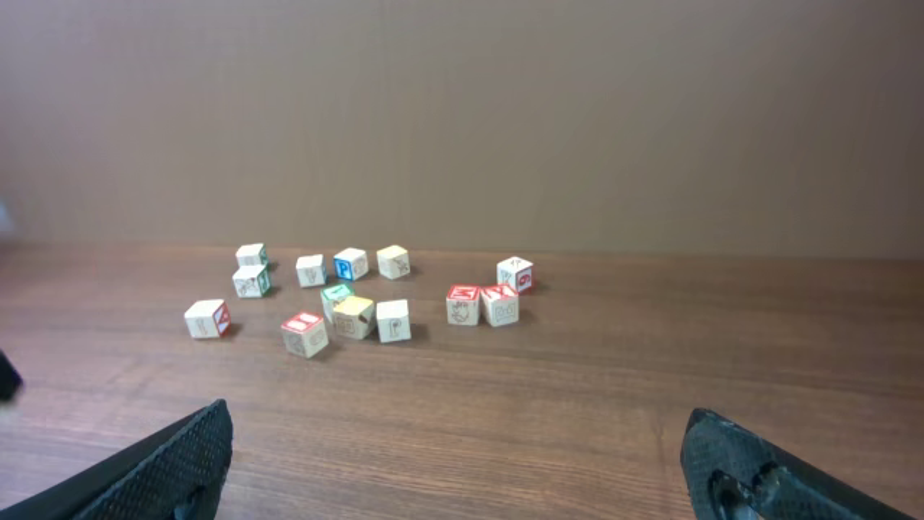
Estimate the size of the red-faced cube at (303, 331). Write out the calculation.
Physical span ≈ 4.1 cm
Opposite edges: (299, 314), (310, 356)
Span in pixels = √((310 − 299)² + (356 − 314)²) = 43 px
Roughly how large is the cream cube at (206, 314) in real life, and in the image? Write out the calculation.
Physical span ≈ 3.8 cm
Opposite edges: (205, 301), (210, 337)
Span in pixels = √((210 − 205)² + (337 − 301)²) = 36 px
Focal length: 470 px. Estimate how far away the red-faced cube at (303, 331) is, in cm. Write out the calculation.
Depth = focal length × physical span / span in pixels = 470 × 4.1 / 43 = 44.8 cm
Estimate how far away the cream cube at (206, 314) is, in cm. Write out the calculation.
Depth = focal length × physical span / span in pixels = 470 × 3.8 / 36 = 49.6 cm
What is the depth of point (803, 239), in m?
0.559
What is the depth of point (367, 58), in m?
0.570
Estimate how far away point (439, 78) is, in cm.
56.4
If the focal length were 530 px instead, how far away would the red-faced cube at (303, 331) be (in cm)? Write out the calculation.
Depth = focal length × physical span / span in pixels = 530 × 4.1 / 43 = 50.5 cm
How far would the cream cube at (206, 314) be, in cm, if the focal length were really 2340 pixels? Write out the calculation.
Depth = focal length × physical span / span in pixels = 2340 × 3.8 / 36 = 247.0 cm
